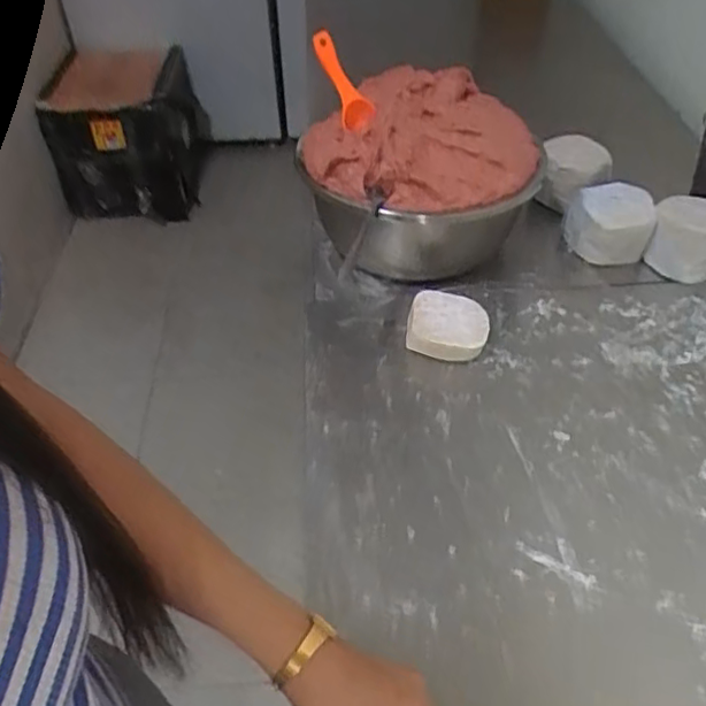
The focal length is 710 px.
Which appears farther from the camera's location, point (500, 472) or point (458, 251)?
point (458, 251)

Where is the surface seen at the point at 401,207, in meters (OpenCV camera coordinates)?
(0.051, -0.153, 0.741)

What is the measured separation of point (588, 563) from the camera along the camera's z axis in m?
0.59

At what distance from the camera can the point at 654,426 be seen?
69.2cm

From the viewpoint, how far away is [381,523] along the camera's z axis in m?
0.62

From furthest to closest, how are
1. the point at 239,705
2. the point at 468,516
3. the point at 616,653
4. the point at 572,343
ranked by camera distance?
the point at 239,705
the point at 572,343
the point at 468,516
the point at 616,653

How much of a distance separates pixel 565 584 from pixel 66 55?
7.374 feet

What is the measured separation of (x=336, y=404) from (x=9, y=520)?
503mm

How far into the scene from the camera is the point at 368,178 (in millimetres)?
778

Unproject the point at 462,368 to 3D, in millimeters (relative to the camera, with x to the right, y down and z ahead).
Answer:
(118, 17, 761)

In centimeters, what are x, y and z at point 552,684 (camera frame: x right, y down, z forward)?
(14.5, 24.1, 51.3)

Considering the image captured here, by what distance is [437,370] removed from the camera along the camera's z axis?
0.77m

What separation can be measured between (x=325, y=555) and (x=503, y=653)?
0.525 ft

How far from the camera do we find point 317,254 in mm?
931

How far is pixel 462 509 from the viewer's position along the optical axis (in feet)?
2.05

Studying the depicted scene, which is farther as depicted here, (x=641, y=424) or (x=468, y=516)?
(x=641, y=424)

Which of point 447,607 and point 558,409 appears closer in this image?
point 447,607

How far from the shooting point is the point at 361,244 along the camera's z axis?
83.7 cm

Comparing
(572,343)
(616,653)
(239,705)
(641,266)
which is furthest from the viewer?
(239,705)

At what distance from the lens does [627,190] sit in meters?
0.85

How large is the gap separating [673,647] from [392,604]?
8.37 inches

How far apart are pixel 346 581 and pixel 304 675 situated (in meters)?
0.14

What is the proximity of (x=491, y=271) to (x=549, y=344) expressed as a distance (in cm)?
13.2
